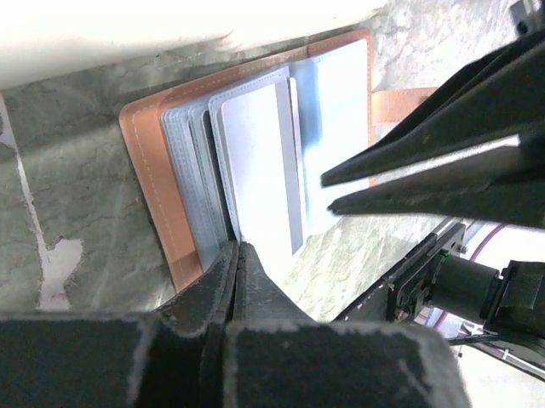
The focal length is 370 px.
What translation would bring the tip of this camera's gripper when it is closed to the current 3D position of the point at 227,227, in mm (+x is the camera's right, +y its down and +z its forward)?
(-6, -8, 7)

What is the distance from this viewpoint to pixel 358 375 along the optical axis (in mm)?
31

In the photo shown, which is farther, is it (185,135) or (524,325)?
(524,325)

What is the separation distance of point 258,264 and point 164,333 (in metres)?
0.077

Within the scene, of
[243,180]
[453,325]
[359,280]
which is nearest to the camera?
[243,180]

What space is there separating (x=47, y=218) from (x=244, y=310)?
74mm

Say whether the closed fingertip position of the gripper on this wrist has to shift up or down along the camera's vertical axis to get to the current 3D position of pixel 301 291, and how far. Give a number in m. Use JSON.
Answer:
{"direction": "down", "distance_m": 0.038}

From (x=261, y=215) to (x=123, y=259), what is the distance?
0.206 ft

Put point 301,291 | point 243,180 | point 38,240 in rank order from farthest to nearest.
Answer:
1. point 301,291
2. point 243,180
3. point 38,240

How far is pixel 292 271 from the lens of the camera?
0.223 m

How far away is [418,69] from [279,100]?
17.8 cm

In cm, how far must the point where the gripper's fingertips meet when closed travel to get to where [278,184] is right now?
3.9

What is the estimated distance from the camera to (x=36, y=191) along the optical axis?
4.22 inches

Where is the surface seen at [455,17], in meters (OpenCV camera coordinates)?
(0.154, -0.158, 0.317)

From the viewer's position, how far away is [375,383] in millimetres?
31

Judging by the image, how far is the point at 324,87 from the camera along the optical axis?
18.5 cm

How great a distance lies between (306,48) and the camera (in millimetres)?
180

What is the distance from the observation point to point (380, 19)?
228mm

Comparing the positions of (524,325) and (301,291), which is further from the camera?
(524,325)

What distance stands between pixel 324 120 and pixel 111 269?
4.84 inches

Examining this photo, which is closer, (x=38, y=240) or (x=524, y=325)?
(x=38, y=240)

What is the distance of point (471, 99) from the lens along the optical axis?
10.1 cm

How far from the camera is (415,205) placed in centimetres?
12.5

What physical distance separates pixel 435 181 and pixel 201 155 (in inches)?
3.26

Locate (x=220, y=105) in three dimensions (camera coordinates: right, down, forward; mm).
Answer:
(-20, -37, 138)

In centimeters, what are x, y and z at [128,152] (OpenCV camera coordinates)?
(-5.1, -1.8, 12.6)

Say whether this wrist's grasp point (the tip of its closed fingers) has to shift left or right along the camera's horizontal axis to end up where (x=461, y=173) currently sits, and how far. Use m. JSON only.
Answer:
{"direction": "right", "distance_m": 0.075}
